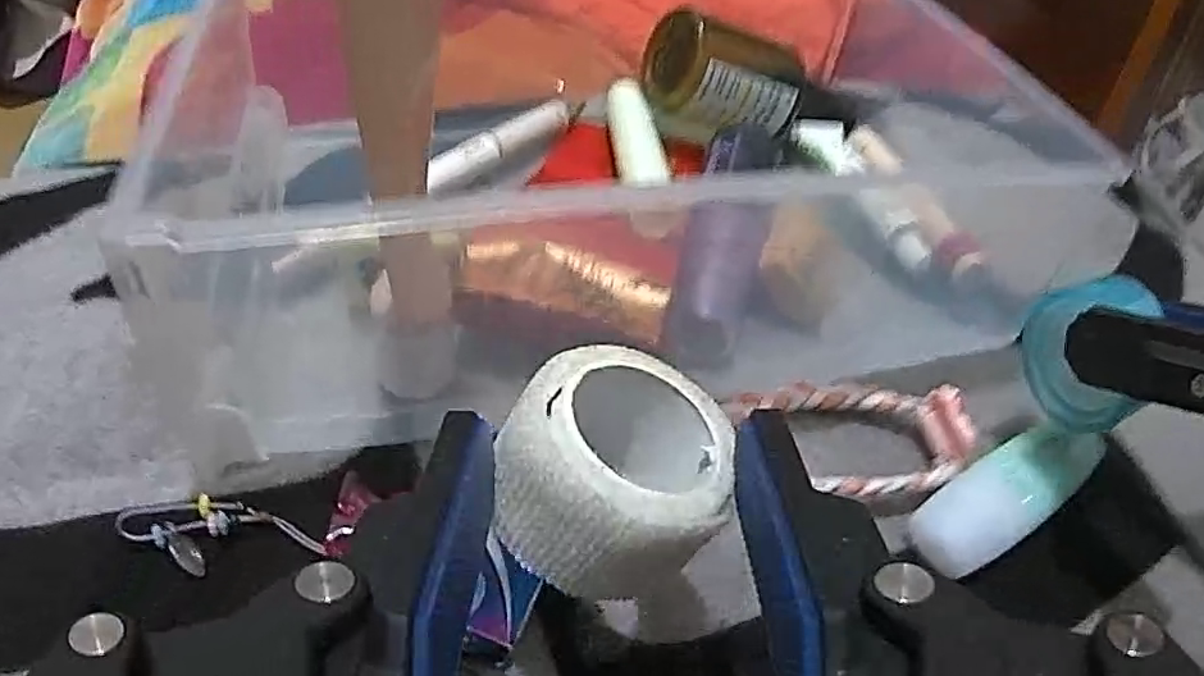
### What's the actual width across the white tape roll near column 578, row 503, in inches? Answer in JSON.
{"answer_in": 1.5}

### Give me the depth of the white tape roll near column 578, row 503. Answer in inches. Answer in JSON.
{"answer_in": 4.5}

